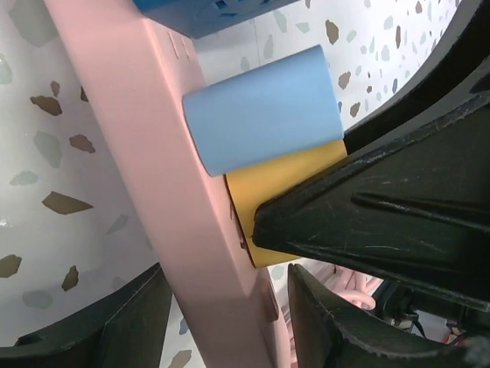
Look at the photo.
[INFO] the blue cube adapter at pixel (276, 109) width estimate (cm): 2.5
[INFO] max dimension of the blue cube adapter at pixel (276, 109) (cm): 4.1
